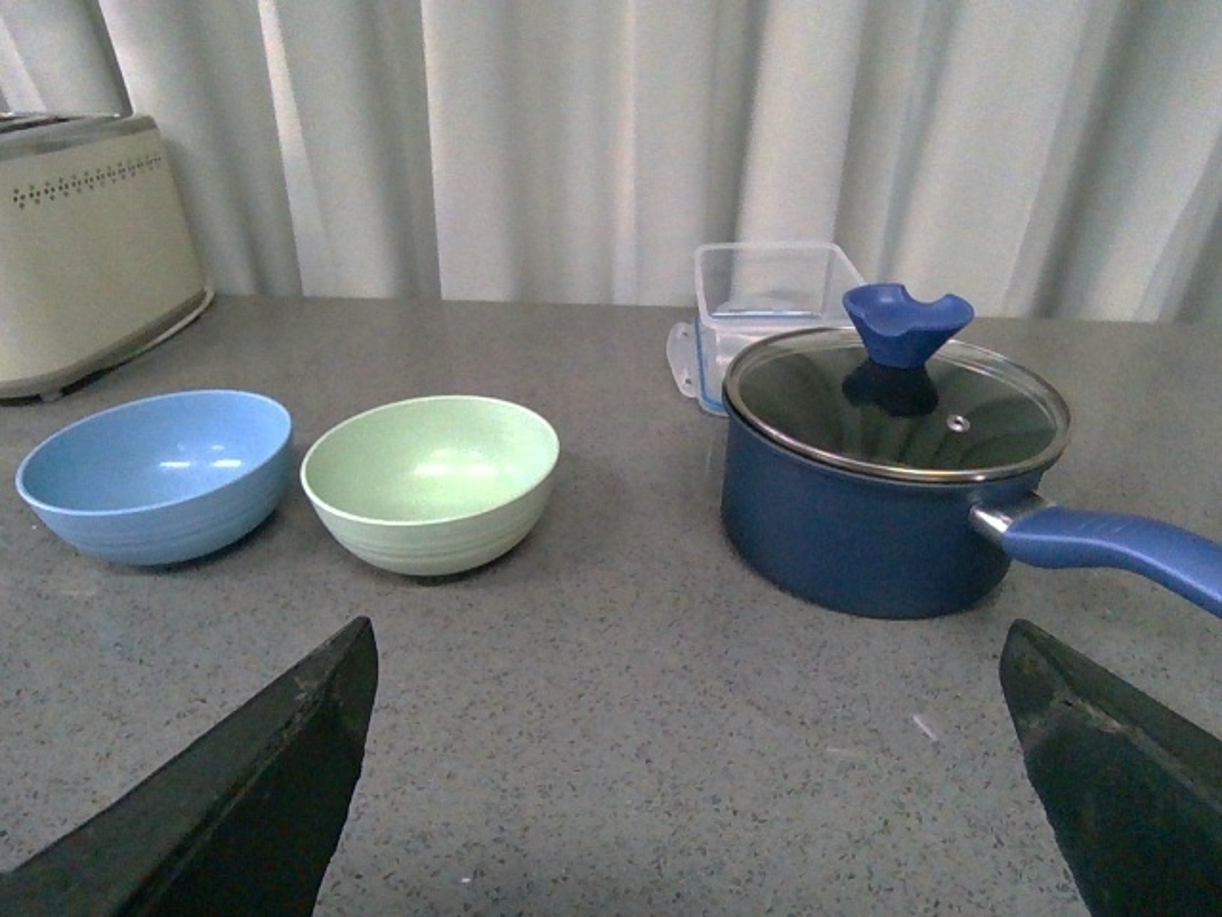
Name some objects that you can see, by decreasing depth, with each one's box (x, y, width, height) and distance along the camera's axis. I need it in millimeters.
1. clear plastic container: [666, 241, 199, 174]; 751 mm
2. beige toaster: [0, 115, 212, 284]; 613 mm
3. blue bowl: [15, 390, 277, 175]; 464 mm
4. green bowl: [300, 395, 259, 180]; 462 mm
5. blue pot with lid: [722, 285, 500, 334]; 411 mm

